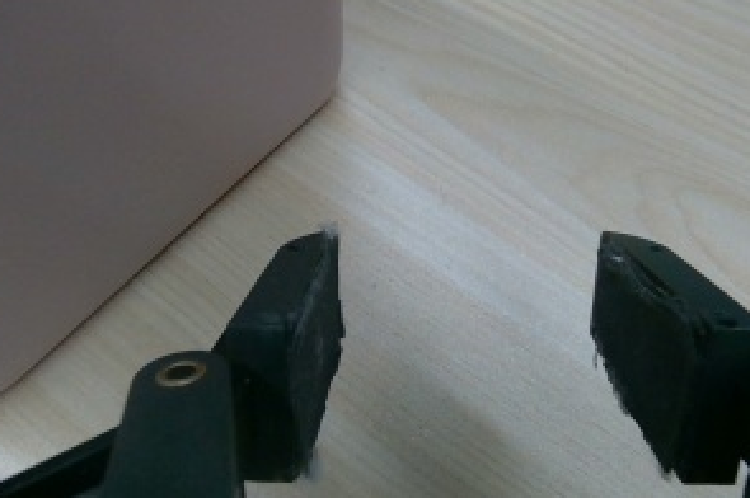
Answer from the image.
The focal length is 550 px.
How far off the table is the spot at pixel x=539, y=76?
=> 0.0cm
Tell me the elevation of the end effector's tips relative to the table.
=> 3.5cm
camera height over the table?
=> 13.4cm
